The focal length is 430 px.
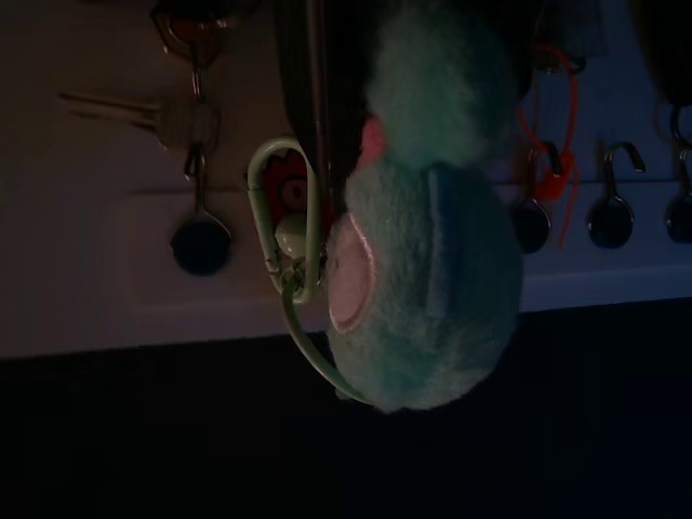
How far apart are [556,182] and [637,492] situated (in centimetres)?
16.4

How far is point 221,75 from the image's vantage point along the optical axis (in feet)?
0.427

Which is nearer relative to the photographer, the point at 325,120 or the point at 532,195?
the point at 325,120

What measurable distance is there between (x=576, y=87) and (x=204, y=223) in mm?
149

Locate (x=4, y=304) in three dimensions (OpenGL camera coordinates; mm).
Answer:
(-106, -12, -131)

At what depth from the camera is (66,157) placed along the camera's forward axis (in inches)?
4.91

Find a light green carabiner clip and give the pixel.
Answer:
(284, 223)

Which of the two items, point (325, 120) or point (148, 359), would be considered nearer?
point (325, 120)

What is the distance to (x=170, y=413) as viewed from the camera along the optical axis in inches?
5.90

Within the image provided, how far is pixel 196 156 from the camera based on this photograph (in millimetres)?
133

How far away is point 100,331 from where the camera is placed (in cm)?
13.9

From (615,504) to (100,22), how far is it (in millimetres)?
286

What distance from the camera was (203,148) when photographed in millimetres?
133

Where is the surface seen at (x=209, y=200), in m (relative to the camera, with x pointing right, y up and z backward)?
(-0.044, 0.021, -0.138)

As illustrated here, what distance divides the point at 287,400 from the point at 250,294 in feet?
0.143

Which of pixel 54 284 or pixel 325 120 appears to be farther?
pixel 54 284

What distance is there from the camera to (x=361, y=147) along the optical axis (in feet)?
0.220

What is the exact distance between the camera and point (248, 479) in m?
0.159
